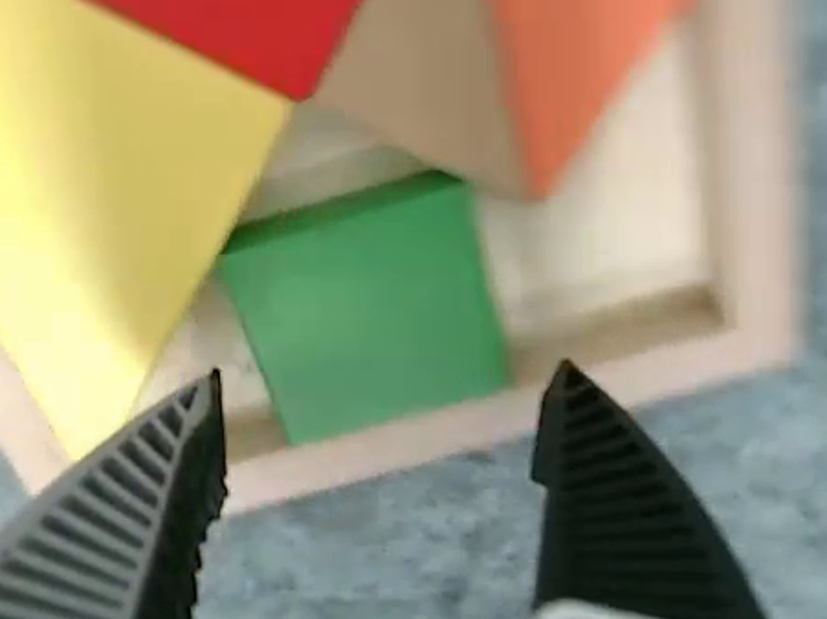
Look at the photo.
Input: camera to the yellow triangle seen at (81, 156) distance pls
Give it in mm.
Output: approximately 93 millimetres
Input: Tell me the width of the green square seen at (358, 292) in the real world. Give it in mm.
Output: approximately 32 millimetres
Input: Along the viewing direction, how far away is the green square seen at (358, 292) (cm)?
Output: approximately 11.0 centimetres
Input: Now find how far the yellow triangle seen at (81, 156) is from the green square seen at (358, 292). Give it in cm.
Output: approximately 3.9 centimetres
